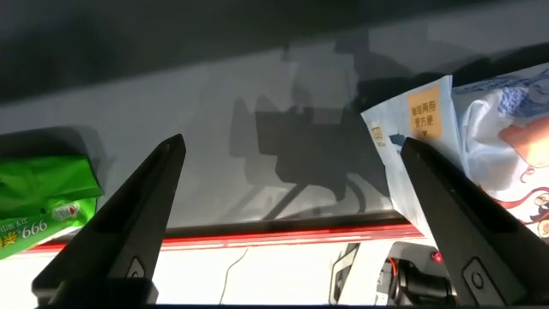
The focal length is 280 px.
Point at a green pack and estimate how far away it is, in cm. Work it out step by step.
Location: (43, 202)
Endpoints: (48, 156), (50, 238)
Apparent size = sqrt((50 - 48)^2 + (238 - 156)^2) = 82 px
Physical size ≈ 6.5 cm
Depth = focal length * physical size / apparent size = 280 * 6.5 / 82 = 22.2 cm
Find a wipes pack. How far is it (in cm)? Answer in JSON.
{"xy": [485, 147], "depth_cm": 9.8}
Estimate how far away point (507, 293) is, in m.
0.069
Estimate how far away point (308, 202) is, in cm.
21.2
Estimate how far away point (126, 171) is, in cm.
24.7
